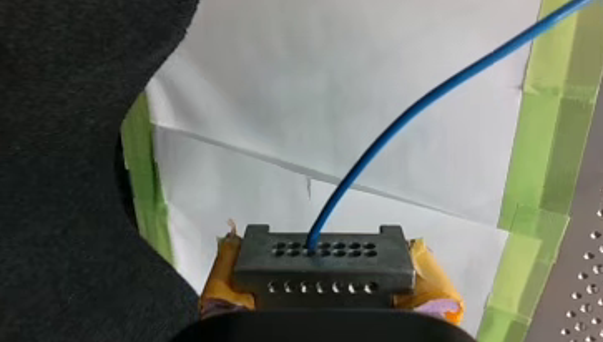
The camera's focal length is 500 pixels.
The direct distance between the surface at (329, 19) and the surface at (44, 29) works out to 0.21 meters.
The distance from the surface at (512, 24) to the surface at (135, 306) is 0.49 meters.
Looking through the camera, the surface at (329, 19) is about 0.43 meters away.
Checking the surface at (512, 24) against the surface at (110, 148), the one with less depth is the surface at (512, 24).
